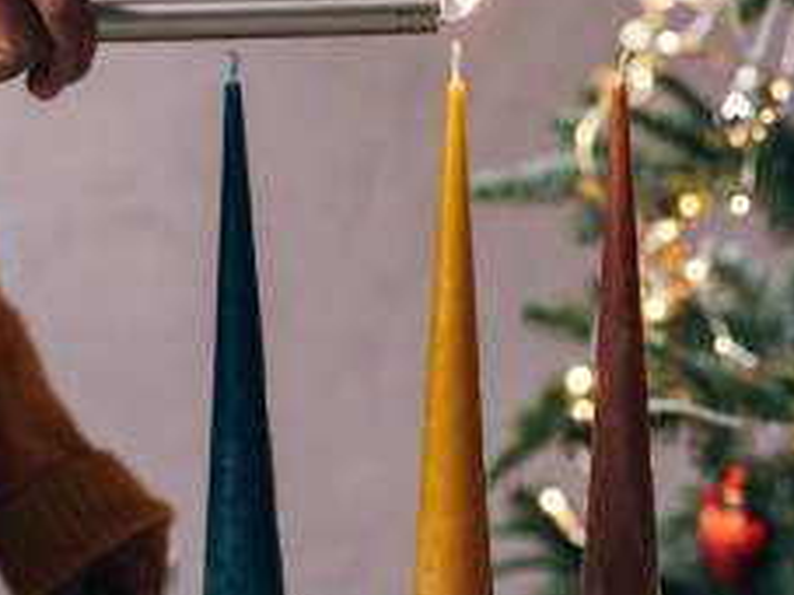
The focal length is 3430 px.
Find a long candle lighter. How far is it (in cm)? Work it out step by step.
Position in the image: (285, 15)
Endpoints: (99, 26), (477, 5)
Apparent size = sqrt((477 - 99)**2 + (26 - 5)**2) = 379 px
True size ~ 12.4 cm
Depth = focal length * true size / apparent size = 3430 * 12.4 / 379 = 112.2 cm
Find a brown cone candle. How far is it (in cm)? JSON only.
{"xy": [617, 544], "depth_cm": 122.6}
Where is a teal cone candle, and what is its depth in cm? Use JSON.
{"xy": [246, 561], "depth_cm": 124.3}
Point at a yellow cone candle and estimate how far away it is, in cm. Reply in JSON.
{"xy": [452, 589], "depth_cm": 118.8}
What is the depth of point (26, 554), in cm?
157.7
